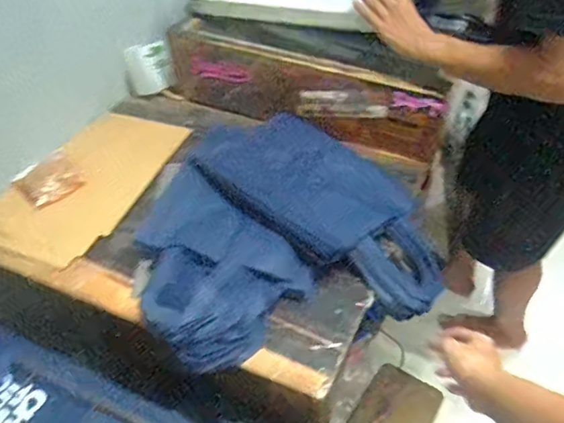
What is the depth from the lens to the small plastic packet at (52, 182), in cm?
100.9
